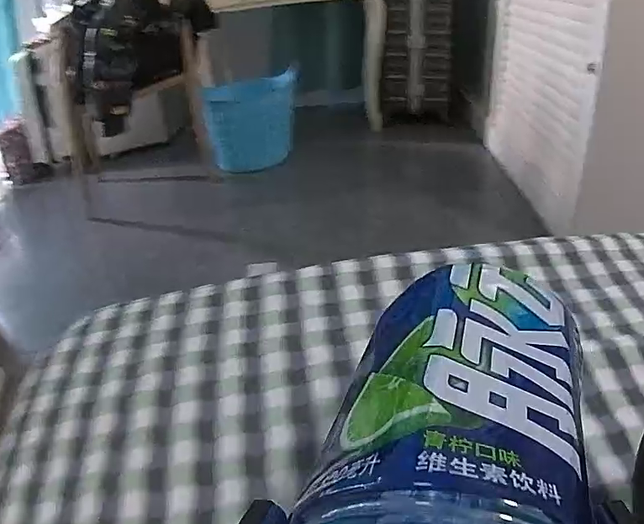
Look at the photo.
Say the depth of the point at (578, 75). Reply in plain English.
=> Relative to the camera, the point at (578, 75) sits at a depth of 1038 mm.
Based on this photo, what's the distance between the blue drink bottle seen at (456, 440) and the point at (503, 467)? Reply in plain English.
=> The actual distance between the blue drink bottle seen at (456, 440) and the point at (503, 467) is close to 10 mm.
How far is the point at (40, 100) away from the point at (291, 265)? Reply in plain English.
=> Going straight from the point at (40, 100) to the point at (291, 265) covers 1723 mm.
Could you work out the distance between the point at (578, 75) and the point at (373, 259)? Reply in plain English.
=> The point at (578, 75) and the point at (373, 259) are 1032 mm apart.
